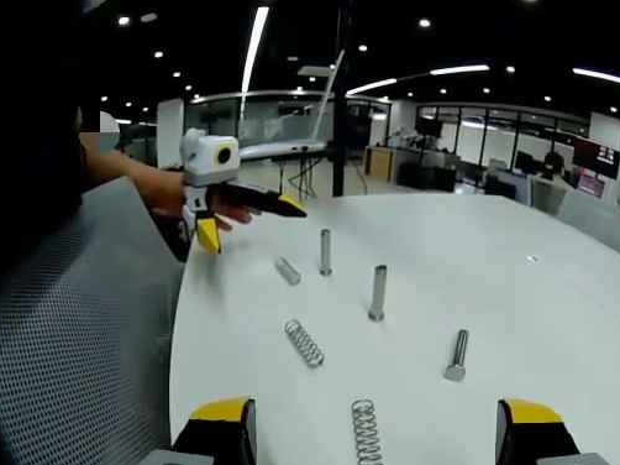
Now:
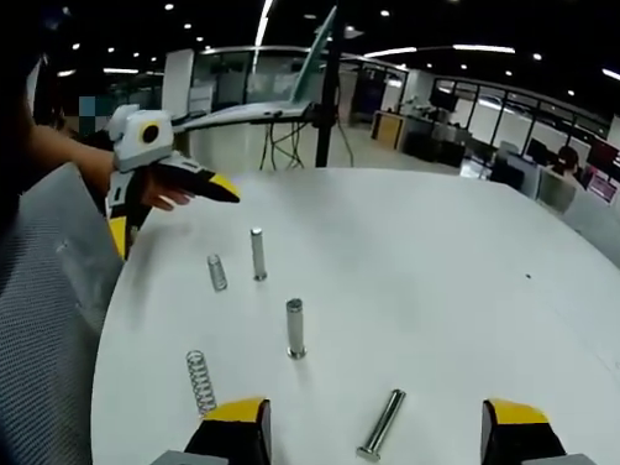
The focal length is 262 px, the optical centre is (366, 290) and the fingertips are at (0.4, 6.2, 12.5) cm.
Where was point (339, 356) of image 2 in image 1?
[408, 317]
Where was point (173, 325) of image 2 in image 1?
[259, 311]
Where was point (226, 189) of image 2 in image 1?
[294, 206]
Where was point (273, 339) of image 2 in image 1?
[351, 311]
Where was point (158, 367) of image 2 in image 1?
[254, 342]
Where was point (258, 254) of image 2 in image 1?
[326, 252]
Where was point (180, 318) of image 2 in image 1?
[265, 305]
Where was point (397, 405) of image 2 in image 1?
[464, 339]
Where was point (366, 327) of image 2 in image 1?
[422, 298]
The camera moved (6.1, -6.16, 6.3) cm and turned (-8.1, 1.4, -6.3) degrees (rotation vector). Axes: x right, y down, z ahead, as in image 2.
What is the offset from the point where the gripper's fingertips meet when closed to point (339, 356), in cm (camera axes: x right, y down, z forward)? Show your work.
Match in image 1: (408, 317)
Lens distortion: small
Corrected for the turn = (408, 317) rotated by (8.1, -1.4, 6.3) degrees = (400, 284)
Shift in y = 284 - 356 = -72 px
Pixels from centre = 284 - 290 = -6 px
Depth = (focal length * move down - pixels from centre * move ahead) / shift = (262 * (-6.16) - (-6) * 6.3) / (-72) = (-1613.92 - (-37.8)) / (-72) = -1576.12 / (-72) = 21.9 cm
Right of the camera = (x - centre x) * depth / focal length = (339 - 366) * 21.9 / 262 = -2.3 cm
Down from the camera = (y - centre y) * depth / focal length = (356 - 290) * 21.9 / 262 = 5.5 cm
From the fingertips = (right, down, depth) - fingertips = (-2.3, 5.5, 21.9) - (0.4, 6.2, 12.5) = (-2.7, -0.7, 9.4) cm
Between the fingers? no
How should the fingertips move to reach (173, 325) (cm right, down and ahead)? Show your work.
Match in image 1: (259, 311)
Lens distortion: too large to triangulate
Depth by eye ≈ 20.1 cm
Right of the camera ≈ -18.6 cm
Down from the camera ≈ 3.4 cm
From the fingertips = (right, down, depth) - fingertips = (-18.6, 3.4, 20.1) - (0.4, 6.2, 12.5) = (-19.0, -2.8, 7.6) cm
Between the fingers? no
